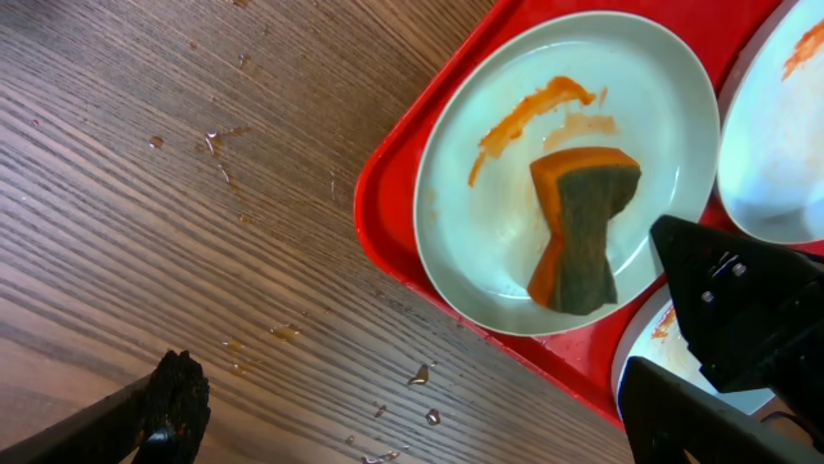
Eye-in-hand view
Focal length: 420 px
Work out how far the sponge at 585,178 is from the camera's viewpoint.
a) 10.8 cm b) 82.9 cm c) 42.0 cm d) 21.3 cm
d
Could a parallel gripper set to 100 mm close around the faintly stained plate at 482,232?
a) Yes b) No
b
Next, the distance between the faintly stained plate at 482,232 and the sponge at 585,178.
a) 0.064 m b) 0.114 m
a
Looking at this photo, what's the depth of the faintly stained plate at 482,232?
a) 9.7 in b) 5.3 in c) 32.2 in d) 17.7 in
a
